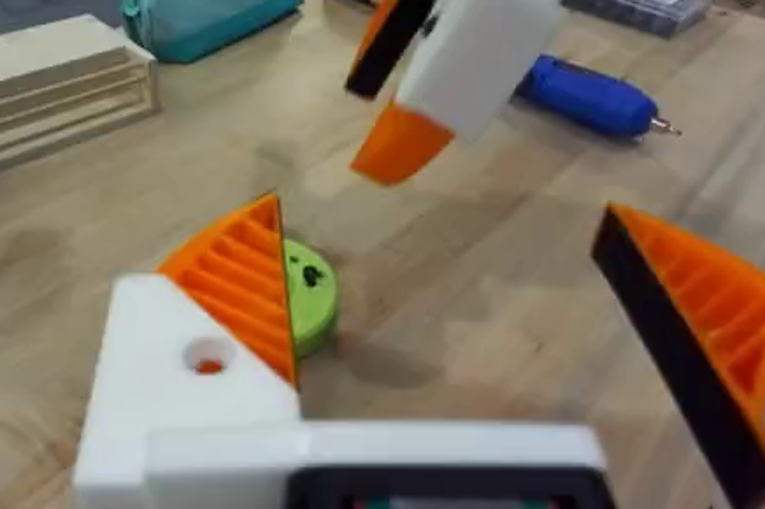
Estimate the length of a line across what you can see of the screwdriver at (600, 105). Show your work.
Real size ≈ 4.7 cm
Opposite edges: (591, 129), (612, 77)
Apparent size = sqrt((612 - 591)^2 + (129 - 77)^2) = 56 px
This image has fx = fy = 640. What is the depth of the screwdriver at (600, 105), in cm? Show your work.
Distance = focal length * real size / apparent size = 640 * 4.7 / 56 = 53.7 cm
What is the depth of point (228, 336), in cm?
15.1
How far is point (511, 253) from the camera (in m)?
0.435
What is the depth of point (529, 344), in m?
0.373
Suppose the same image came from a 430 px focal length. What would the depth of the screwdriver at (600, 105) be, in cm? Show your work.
Distance = focal length * real size / apparent size = 430 * 4.7 / 56 = 36.1 cm
